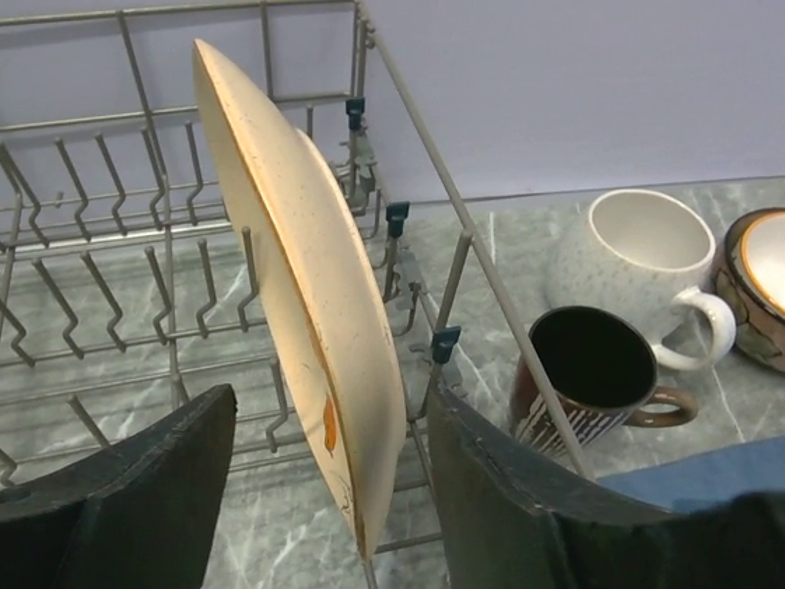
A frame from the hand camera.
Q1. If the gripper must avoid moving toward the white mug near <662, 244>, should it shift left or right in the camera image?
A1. left

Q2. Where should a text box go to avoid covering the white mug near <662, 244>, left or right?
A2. left

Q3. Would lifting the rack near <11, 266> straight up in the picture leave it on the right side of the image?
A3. no

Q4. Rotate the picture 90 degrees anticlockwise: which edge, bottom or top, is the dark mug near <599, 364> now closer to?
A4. top

